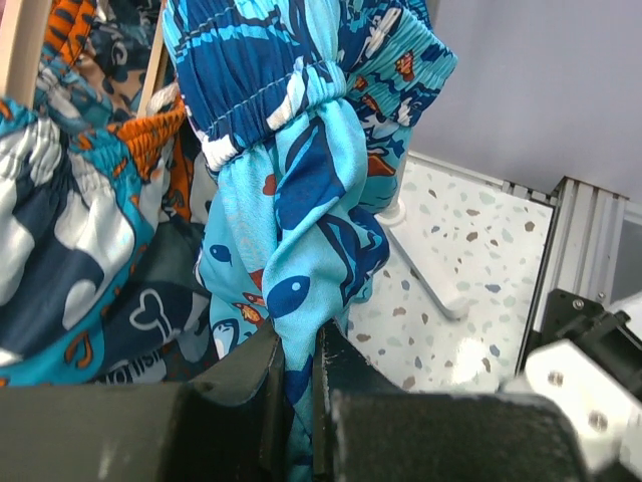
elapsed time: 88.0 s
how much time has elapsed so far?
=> 88.0 seconds have elapsed.
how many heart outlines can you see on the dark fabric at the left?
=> there's one heart outline on it.
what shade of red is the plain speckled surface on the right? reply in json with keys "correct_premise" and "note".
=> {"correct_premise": false, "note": "the speckled surface isn't red, it's white with greyish and brownish specks"}
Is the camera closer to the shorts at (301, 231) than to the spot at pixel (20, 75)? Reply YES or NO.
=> YES.
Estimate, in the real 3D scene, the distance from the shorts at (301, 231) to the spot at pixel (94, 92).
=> ~22.5 cm.
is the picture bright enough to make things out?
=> yes, it's well lit and easy to make out.
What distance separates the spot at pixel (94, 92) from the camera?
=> ~24.4 cm.
